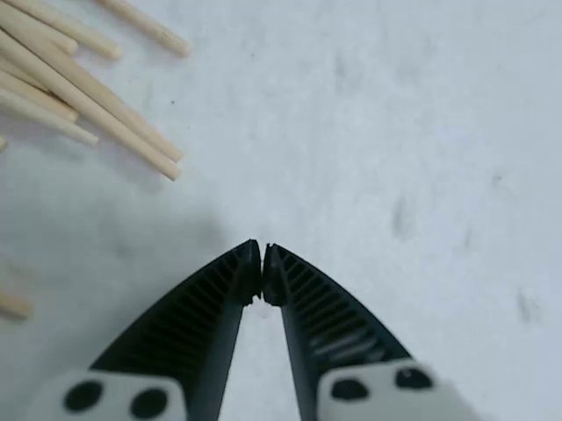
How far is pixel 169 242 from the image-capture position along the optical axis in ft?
0.522

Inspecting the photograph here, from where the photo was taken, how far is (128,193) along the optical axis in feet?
0.511

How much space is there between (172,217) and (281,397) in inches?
3.48

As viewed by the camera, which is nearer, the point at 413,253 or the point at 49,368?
the point at 49,368

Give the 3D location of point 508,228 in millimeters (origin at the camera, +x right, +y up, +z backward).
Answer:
(120, -10, -218)

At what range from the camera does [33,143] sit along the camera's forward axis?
144 millimetres

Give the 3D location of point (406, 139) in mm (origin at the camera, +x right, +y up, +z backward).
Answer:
(59, 36, -199)

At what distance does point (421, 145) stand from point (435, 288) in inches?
2.88

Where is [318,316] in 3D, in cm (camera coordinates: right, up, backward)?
(0.7, -2.7, -10.2)

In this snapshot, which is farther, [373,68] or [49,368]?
[373,68]

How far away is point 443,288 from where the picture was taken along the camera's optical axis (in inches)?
7.91

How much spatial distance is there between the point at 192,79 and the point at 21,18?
61mm

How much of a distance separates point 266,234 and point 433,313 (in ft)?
0.310

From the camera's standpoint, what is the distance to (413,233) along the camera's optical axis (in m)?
0.198

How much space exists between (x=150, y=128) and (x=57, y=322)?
0.259 ft

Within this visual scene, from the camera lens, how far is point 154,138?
0.154m

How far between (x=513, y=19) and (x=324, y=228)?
6.70 inches

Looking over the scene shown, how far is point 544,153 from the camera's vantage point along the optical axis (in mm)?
230

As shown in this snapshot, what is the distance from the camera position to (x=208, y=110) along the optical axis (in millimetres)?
168

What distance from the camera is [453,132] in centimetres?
20.9

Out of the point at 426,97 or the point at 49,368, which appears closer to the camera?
the point at 49,368
